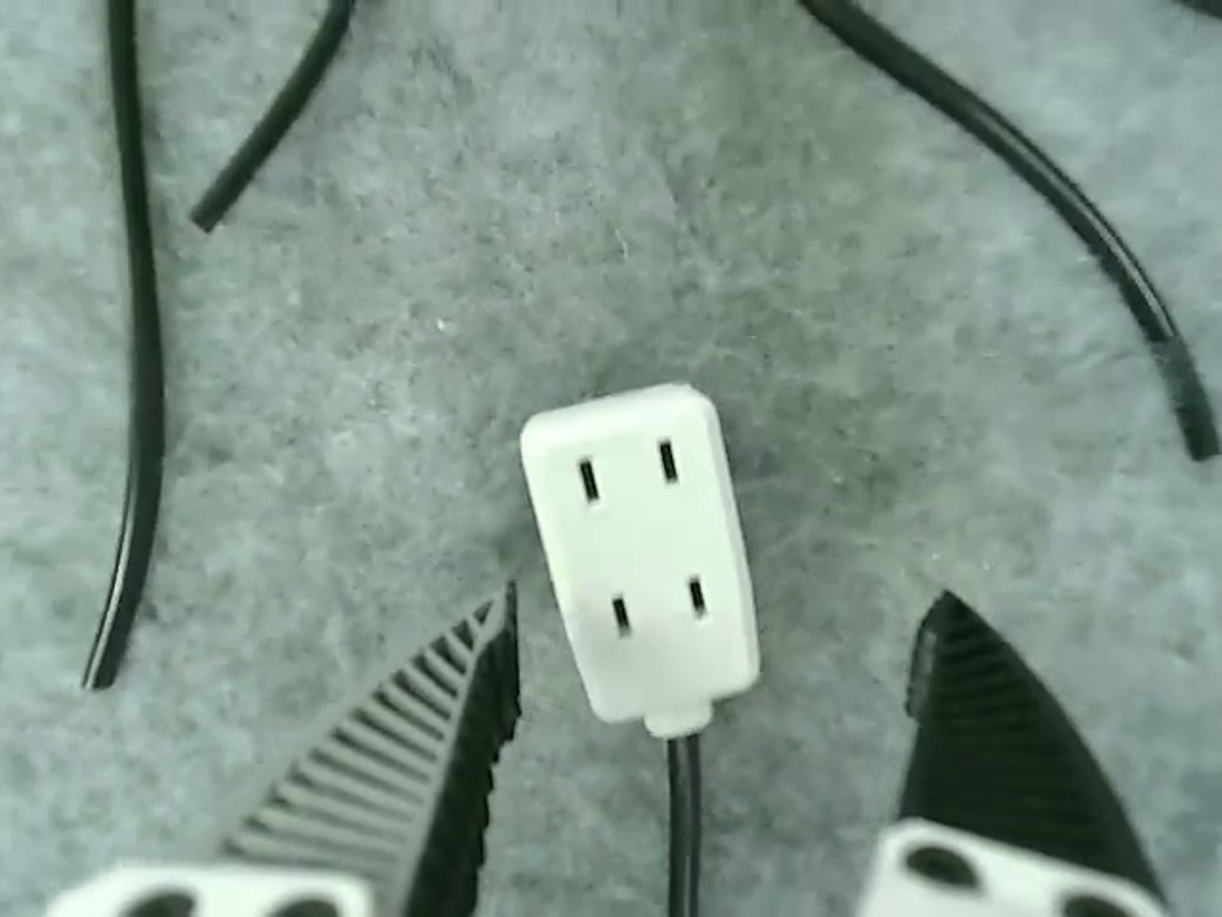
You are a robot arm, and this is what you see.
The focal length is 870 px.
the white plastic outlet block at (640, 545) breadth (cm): 2.7
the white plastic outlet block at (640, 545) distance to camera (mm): 121
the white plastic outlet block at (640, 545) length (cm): 5.3
